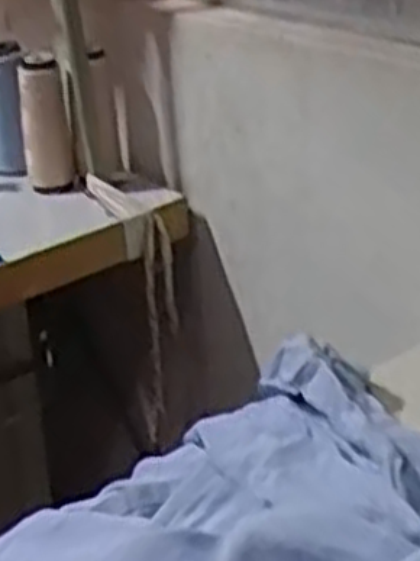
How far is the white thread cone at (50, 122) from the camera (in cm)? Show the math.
Endpoints: (35, 51), (54, 192)
True size ≈ 12.4 cm
Size in the image = √((54 − 35)² + (192 − 51)²) = 142 px
Focal length ≈ 1070 px
Depth = focal length × true size / size in the image = 1070 × 12.4 / 142 = 93.4 cm
